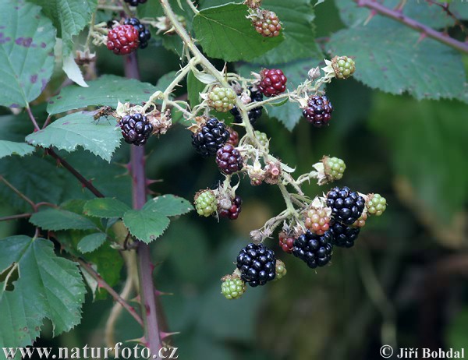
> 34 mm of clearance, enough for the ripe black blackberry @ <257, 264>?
Yes.
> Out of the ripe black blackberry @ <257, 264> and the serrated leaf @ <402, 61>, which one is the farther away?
serrated leaf
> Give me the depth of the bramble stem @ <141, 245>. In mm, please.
395
